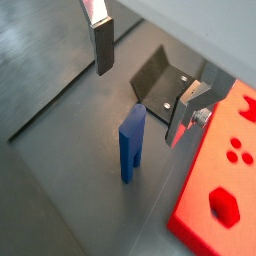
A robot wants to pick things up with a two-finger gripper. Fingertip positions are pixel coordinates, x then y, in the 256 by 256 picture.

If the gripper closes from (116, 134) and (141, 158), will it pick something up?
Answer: Yes

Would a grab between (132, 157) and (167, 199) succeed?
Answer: No

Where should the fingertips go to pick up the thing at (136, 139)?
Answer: [[115, 123], [151, 156]]

